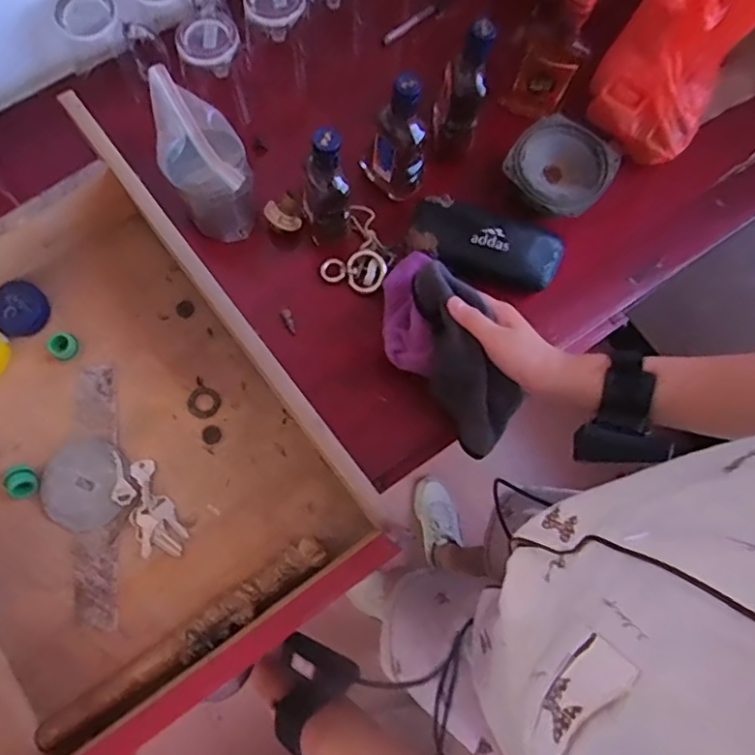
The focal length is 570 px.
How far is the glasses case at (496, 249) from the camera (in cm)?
61.9
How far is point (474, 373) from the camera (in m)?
0.52
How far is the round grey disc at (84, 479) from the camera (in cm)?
56.2
